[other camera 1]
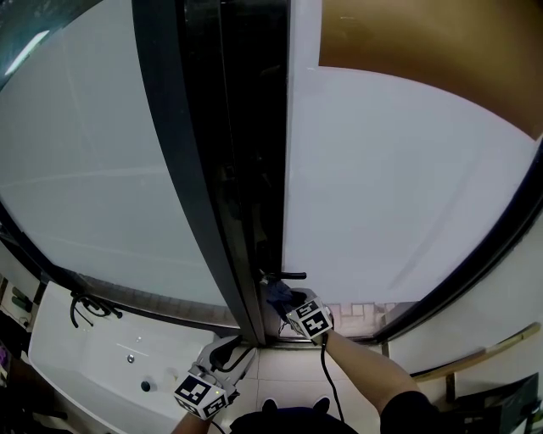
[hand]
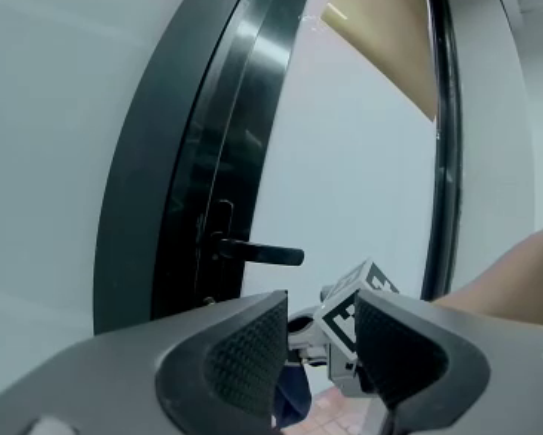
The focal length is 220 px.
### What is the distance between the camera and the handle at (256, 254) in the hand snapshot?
28.7 centimeters

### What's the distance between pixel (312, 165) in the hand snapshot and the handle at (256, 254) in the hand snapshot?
19.5 centimeters

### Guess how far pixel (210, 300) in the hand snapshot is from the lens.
29.9 centimeters

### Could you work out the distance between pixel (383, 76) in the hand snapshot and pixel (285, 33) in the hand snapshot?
31.8 centimeters

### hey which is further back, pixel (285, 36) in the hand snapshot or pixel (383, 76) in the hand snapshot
Pixel (383, 76) in the hand snapshot

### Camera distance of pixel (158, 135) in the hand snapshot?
21.5 centimeters

